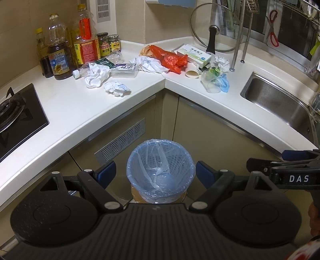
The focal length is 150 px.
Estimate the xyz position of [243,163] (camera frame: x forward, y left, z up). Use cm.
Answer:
(45.5, -31.5, -13.4)

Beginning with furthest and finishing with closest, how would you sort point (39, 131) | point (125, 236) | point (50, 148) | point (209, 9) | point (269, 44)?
point (209, 9) > point (269, 44) > point (39, 131) > point (50, 148) > point (125, 236)

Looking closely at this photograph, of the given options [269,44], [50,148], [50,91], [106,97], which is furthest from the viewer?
[269,44]

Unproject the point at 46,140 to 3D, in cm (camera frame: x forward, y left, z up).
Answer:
(29.1, 26.8, -3.4)

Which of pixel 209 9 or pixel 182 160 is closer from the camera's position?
pixel 182 160

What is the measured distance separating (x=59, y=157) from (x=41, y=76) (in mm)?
539

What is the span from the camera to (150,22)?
558 mm

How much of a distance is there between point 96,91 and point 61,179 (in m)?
0.405

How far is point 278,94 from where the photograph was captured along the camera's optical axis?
58.8 centimetres

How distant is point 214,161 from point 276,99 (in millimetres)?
518

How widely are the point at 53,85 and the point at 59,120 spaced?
263 millimetres

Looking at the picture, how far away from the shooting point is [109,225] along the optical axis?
4.6 cm

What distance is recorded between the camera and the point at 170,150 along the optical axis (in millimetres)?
619

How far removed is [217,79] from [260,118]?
7.50 inches

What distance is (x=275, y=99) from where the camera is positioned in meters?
0.614

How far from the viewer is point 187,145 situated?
642 mm

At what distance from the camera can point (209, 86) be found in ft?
1.452

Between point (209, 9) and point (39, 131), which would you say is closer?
point (39, 131)

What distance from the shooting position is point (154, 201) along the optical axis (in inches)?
19.11

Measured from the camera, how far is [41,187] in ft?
0.208

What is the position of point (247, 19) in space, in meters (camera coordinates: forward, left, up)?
(0.663, -0.623, 0.725)

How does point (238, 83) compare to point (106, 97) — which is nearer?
point (106, 97)

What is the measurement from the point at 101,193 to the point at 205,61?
551 mm
